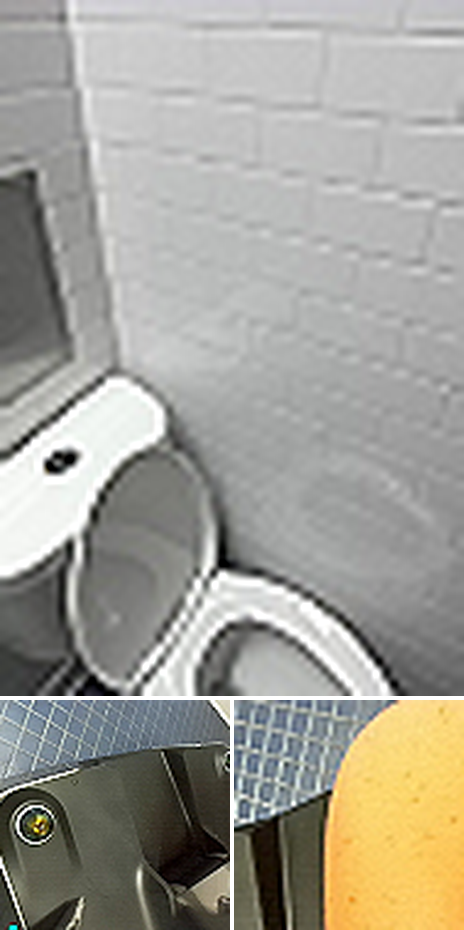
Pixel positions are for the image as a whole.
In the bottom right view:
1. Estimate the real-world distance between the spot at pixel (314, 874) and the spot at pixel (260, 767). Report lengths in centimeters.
44.5 centimeters
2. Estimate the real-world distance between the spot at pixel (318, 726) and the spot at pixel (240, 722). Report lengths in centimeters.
21.5 centimeters
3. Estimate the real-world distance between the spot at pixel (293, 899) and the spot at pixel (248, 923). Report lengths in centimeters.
5.7 centimeters
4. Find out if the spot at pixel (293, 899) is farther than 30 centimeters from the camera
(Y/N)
Y
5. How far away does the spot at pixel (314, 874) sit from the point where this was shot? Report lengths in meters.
0.446 meters
